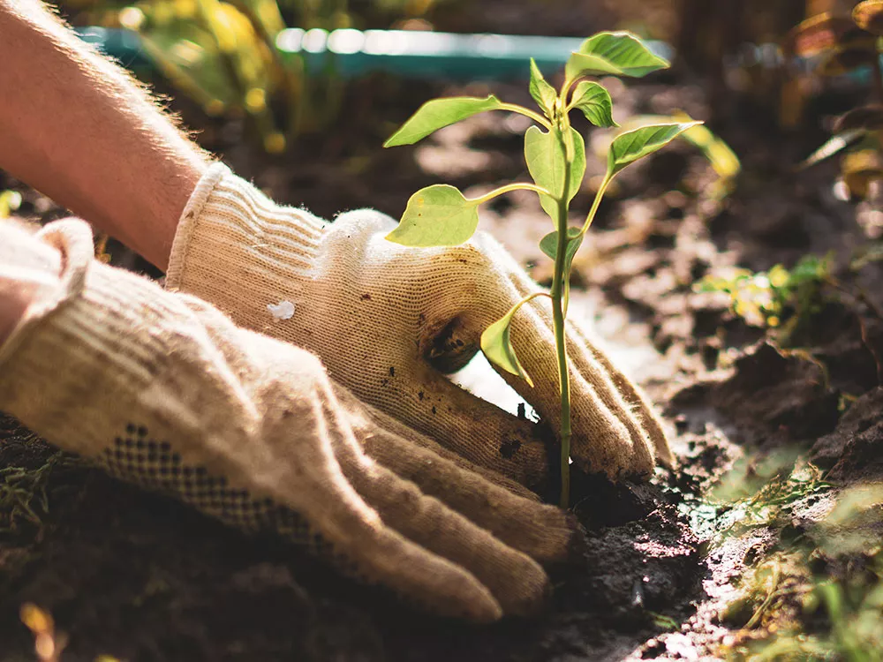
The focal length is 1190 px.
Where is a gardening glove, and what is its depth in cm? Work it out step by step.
Position in the image: (410, 327)
Opposite edges: (184, 214), (671, 457)
Size in the image = √((671 − 184)² + (457 − 214)²) = 544 px
Real size ≈ 22.7 cm
Distance = focal length × real size / size in the image = 1190 × 22.7 / 544 = 49.7 cm
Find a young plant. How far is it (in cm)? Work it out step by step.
Position in the image: (550, 180)
Opposite edges: (561, 501), (589, 39)
Size in the image = √((589 − 561)² + (501 − 39)²) = 463 px
Real size ≈ 16.7 cm
Distance = focal length × real size / size in the image = 1190 × 16.7 / 463 = 42.9 cm
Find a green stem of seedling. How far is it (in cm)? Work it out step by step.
Position in the image: (560, 319)
Opposite edges: (562, 507), (565, 115)
Size in the image = √((565 − 562)² + (507 − 115)²) = 392 px
Real size ≈ 14.3 cm
Distance = focal length × real size / size in the image = 1190 × 14.3 / 392 = 43.4 cm
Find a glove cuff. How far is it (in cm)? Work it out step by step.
Position in the image: (238, 239)
Opposite edges: (173, 244), (321, 234)
Size in the image = √((321 − 173)² + (244 − 234)²) = 148 px
Real size ≈ 6.3 cm
Distance = focal length × real size / size in the image = 1190 × 6.3 / 148 = 50.7 cm
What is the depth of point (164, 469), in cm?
41.2
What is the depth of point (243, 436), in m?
0.410
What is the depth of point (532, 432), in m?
0.487
